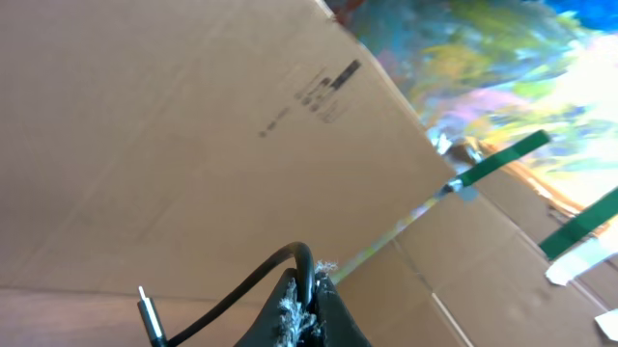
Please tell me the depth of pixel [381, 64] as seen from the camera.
Approximately 1433 millimetres.
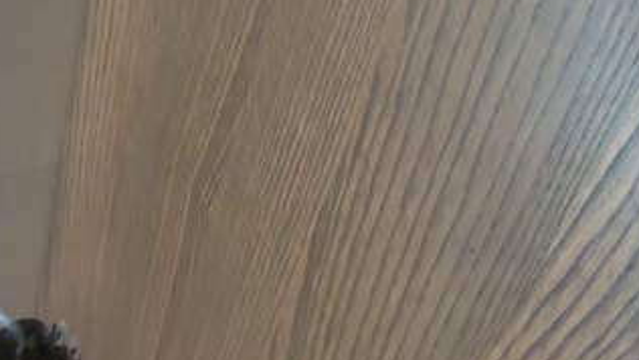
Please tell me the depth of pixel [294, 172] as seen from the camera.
Approximately 392 millimetres.
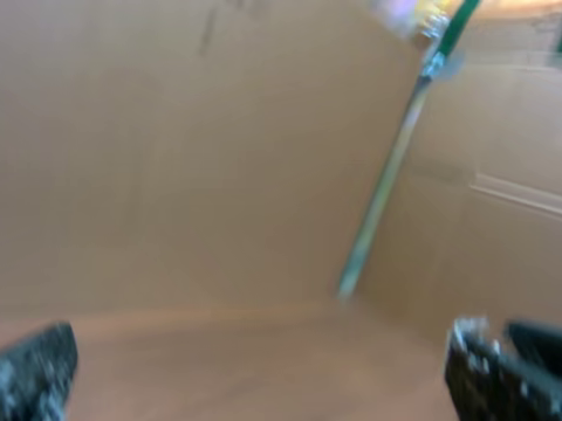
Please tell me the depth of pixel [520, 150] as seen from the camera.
Approximately 914 millimetres.
